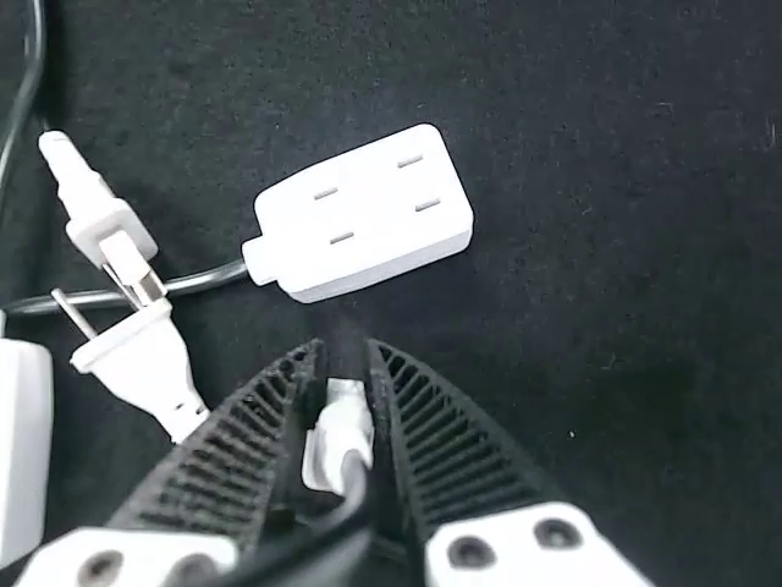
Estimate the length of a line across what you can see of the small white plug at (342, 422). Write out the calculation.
Physical size ≈ 2.5 cm
Endpoints: (334, 492), (348, 379)
Size in pixels = √((348 - 334)² + (492 - 379)²) = 114 px
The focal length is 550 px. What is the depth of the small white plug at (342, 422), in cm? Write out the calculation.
Depth = focal length × physical size / size in pixels = 550 × 2.5 / 114 = 12.1 cm
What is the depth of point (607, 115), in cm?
16.6
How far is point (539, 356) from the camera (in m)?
0.153
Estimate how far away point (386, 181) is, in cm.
14.1
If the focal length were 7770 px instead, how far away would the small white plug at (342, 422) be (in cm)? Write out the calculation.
Depth = focal length × physical size / size in pixels = 7770 × 2.5 / 114 = 170.4 cm
